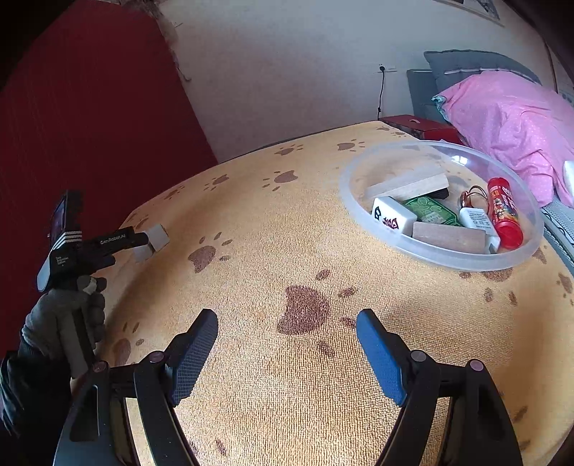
Input: What's the 3D distance the surface at (305, 352) to the white charger at (477, 222) (centimetres)?
Output: approx. 17.1 cm
Input: Determine the distance from the mahjong tile at (393, 217) to the green packet at (431, 212). Give it in centimetres.
Output: approx. 4.2 cm
Input: nearer the camera? the white charger at (477, 222) or the green packet at (431, 212)
Output: the white charger
Input: Distance of the surface at (248, 208) relative to the surface at (361, 303) (centimetres)?
Output: approx. 20.4 cm
Input: Assess if the surface at (396, 124) is at a larger distance from the camera than the mahjong tile at (393, 217). Reply YES or NO.
Output: YES
Input: Say the depth of the surface at (305, 352). Give it in centimetres.
Output: approx. 13.6 cm
Input: Is the surface at (132, 348) further back in the scene than the surface at (361, 303)? Reply YES or NO.
Output: YES
Input: Relative to the surface at (356, 380), how far back does the surface at (394, 114) sit (centimetres)?
Output: approx. 113.5 cm
